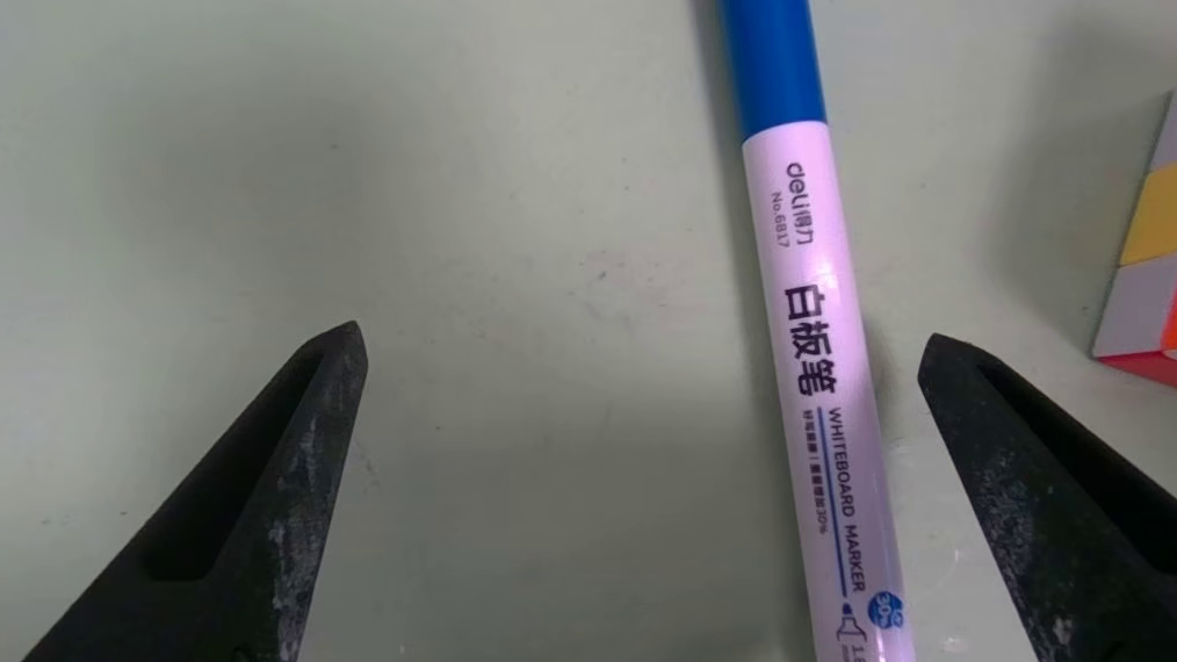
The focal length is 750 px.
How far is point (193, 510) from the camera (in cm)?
8.1
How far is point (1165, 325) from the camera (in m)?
0.122
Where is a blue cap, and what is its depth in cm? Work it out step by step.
Location: (773, 50)
Endpoints: (728, 46), (811, 30)
Size in pixels = sqrt((811 - 728)^2 + (46 - 30)^2) = 85 px
Physical size: about 1.5 cm
Distance = focal length * physical size / size in pixels = 750 * 1.5 / 85 = 13.2 cm
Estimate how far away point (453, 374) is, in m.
0.144
